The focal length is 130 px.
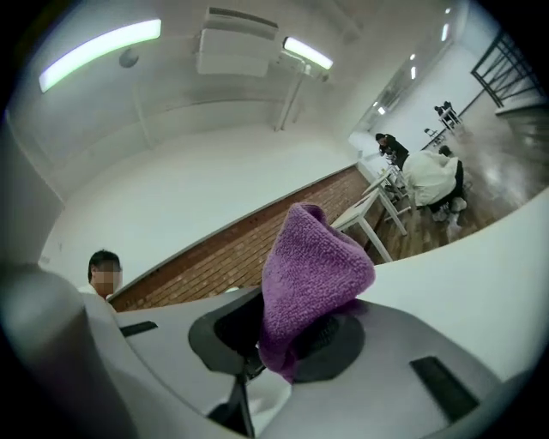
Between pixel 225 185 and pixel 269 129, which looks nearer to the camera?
pixel 225 185

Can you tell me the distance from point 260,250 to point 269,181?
0.86 meters

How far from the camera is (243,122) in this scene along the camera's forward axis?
1.89 m

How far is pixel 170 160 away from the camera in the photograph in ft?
4.14

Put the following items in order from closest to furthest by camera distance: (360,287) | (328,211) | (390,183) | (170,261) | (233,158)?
1. (360,287)
2. (170,261)
3. (233,158)
4. (328,211)
5. (390,183)

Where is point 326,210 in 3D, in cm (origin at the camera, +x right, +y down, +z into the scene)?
(72.6, -18.5, 187.8)

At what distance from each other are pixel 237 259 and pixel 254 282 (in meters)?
0.29

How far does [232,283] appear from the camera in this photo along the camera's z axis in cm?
114.9

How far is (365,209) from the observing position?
3.612 feet

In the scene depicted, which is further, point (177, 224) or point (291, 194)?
point (291, 194)

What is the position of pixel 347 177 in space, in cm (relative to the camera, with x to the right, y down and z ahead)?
(146.9, -94.6, 246.9)

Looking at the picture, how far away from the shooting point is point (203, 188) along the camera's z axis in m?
1.28

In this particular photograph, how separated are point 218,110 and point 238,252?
6.706ft

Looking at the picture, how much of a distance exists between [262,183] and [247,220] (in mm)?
485

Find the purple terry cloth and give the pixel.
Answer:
(312,266)

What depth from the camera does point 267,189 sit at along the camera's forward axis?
1.53 m

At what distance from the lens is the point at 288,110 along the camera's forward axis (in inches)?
72.70

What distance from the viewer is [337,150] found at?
8.427 ft
